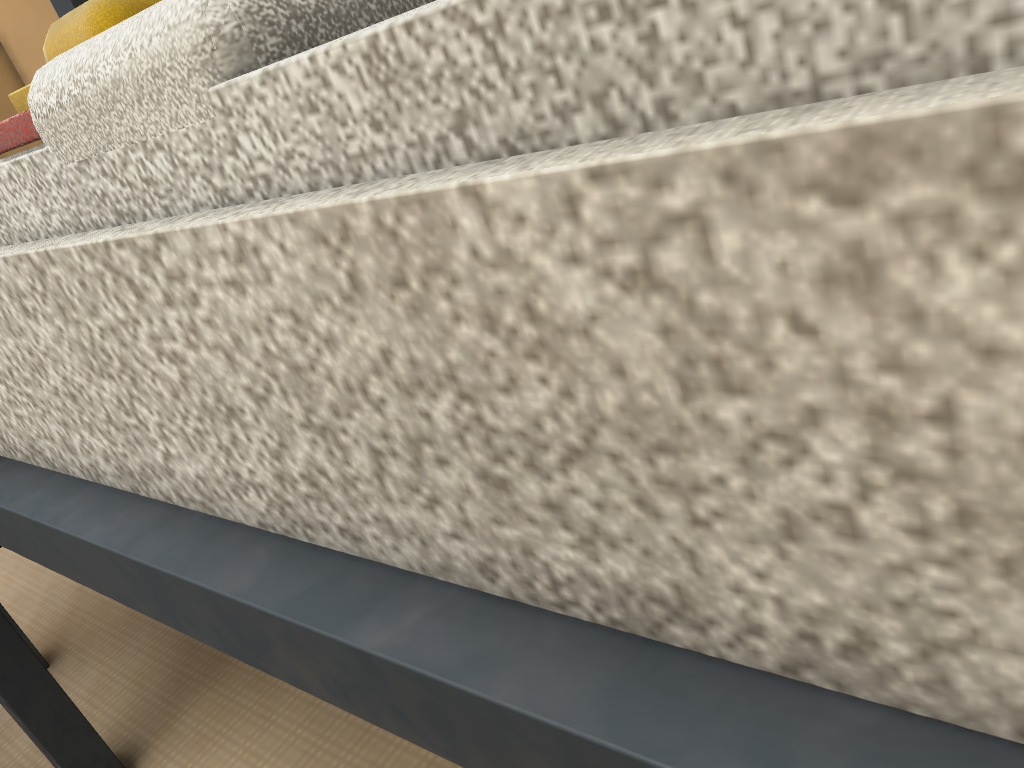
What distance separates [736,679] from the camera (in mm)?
312

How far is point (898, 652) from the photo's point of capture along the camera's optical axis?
265mm

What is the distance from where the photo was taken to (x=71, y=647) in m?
1.339

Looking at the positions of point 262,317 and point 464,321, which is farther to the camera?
point 262,317

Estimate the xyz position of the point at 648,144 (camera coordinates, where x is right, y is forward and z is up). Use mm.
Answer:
(37, 227, 65)

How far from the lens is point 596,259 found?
25.0cm

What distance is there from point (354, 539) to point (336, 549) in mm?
27

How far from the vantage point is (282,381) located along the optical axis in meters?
0.405

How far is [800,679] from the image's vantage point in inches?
11.81

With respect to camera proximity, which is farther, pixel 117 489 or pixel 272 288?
pixel 117 489

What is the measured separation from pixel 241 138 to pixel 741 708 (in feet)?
0.986

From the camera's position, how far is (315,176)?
0.338m

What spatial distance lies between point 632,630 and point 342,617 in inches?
6.20

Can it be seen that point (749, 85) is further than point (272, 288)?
No

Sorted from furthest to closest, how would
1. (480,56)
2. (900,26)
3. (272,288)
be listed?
(272,288) → (480,56) → (900,26)

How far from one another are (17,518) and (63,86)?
426 millimetres

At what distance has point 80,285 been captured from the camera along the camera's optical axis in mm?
485

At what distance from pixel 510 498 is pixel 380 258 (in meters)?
0.112

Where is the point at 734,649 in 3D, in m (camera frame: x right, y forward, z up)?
(0.083, 0.313, -0.100)

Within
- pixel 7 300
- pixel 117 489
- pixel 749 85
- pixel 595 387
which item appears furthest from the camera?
pixel 117 489

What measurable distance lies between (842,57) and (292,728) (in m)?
1.018

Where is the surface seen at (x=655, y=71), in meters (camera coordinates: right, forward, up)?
(0.039, 0.228, 0.085)

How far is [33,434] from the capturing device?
2.352ft
